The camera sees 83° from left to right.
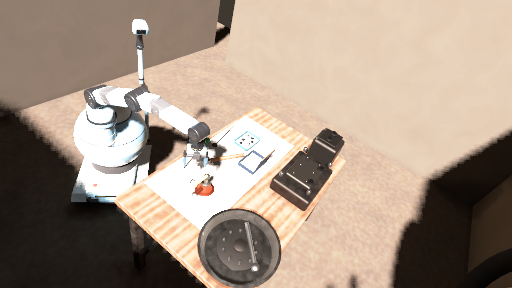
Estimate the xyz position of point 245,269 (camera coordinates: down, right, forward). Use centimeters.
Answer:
(62.4, -5.2, 144.2)

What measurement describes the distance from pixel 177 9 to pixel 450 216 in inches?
167.00

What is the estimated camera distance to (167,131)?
10.603ft

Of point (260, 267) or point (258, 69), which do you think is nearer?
point (260, 267)

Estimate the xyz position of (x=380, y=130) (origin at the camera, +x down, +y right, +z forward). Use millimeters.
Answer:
(-172, 1587, 3696)

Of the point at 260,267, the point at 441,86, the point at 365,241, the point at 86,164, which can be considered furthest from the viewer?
the point at 441,86

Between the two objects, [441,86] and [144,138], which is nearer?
[144,138]

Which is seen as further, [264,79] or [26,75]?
[264,79]

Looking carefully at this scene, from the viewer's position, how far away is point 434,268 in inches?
106.27

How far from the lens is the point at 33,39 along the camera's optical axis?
2.72 metres

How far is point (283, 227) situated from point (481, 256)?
224.9 centimetres

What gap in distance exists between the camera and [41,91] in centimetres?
304.2

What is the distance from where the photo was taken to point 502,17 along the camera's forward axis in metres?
2.58

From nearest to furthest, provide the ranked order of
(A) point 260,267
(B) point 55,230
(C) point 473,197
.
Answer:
(A) point 260,267 → (B) point 55,230 → (C) point 473,197

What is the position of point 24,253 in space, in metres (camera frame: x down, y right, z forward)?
(0.765, -1.617, 2.024)

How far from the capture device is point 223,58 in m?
4.78

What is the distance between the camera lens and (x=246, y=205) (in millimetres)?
1762

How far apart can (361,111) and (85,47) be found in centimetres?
333.1

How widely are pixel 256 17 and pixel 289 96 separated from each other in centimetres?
117.7

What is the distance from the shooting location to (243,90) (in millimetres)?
4204

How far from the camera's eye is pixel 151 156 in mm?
2918

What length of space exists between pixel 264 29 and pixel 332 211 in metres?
2.57

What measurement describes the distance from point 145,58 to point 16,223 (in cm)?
251.5
